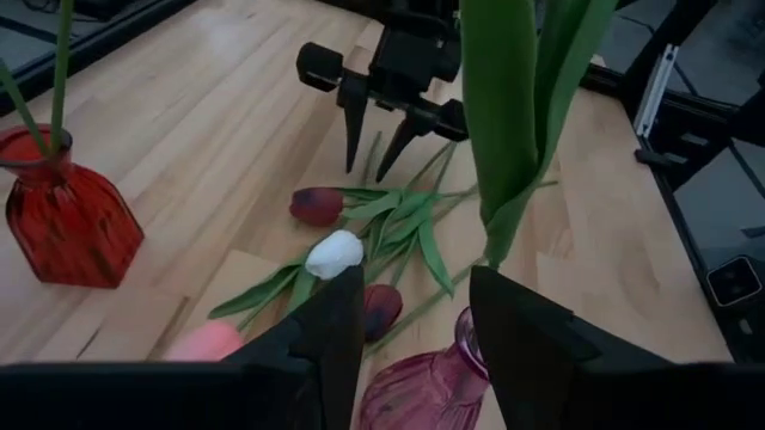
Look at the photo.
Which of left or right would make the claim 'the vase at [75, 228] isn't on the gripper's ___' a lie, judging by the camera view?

left

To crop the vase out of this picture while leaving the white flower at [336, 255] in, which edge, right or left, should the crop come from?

left

